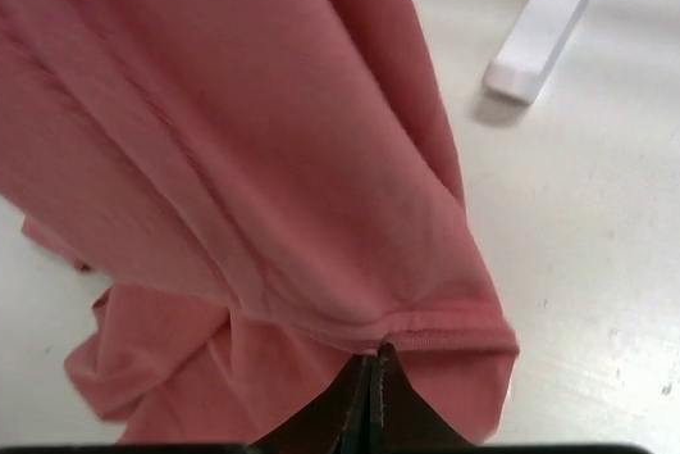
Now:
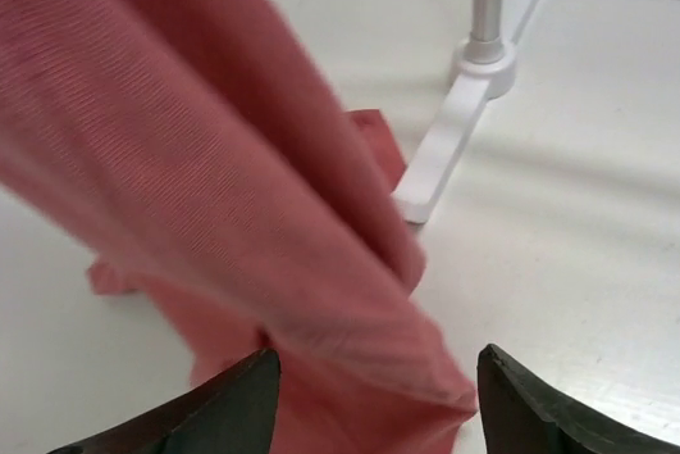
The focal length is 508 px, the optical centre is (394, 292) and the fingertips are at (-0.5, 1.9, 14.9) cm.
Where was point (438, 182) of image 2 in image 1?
[552, 49]
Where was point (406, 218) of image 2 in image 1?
[508, 91]
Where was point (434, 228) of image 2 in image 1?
[542, 108]
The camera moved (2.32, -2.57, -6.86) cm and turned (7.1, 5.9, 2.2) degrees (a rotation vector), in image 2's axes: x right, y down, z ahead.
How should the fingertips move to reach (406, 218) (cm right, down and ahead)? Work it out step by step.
Match in image 1: (508, 91)
Lens distortion: small
Without the rotation = (508, 91) rotated by (-7.1, -5.9, -2.2) degrees = (445, 160)
Parallax in y = 160 - 218 = -58 px
Pixels from centre = 160 - 292 = -132 px
Depth = (focal length * move down - pixels from centre * move ahead) / parallax = (508 * (-2.57) - (-132) * (-6.86)) / (-58) = (-1305.56 - 905.52) / (-58) = -2211.08 / (-58) = 38.1 cm
Right of the camera = (x - centre x) * depth / focal length = (406 - 394) * 38.1 / 508 = 0.9 cm
Down from the camera = (y - centre y) * depth / focal length = (218 - 292) * 38.1 / 508 = -5.5 cm
Offset = (right, down, depth) - fingertips = (0.9, -5.5, 38.1) - (-0.5, 1.9, 14.9) = (1.4, -7.4, 23.2) cm
Would the fingertips close on that exact spot? no
